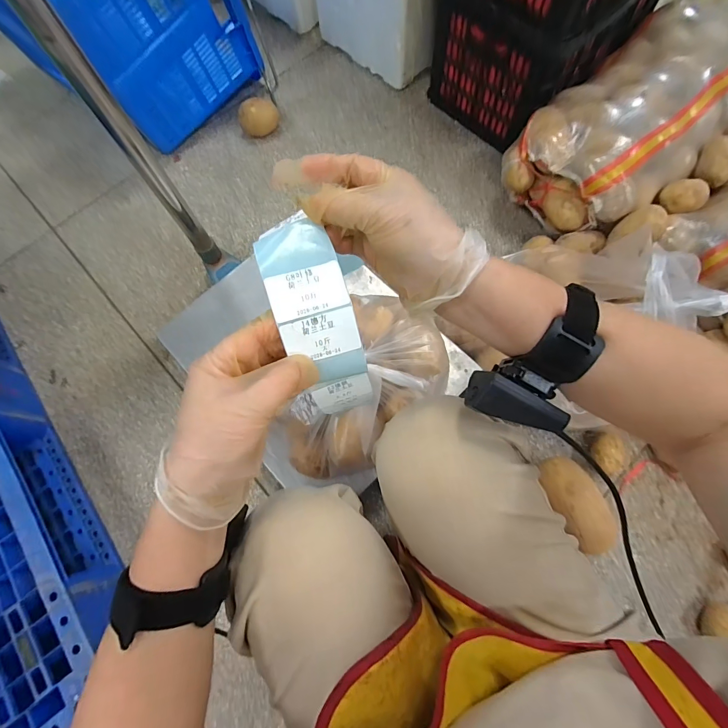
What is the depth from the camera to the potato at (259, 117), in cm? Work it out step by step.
Edge pixels: (238, 117), (280, 117)
Actual size parallel to the image plane ≈ 10.7 cm
Apparent size = 280 - 238 = 42 px
Focal length ≈ 380 px
Distance = focal length · actual size / apparent size = 380 · 10.7 / 42 = 96.8 cm
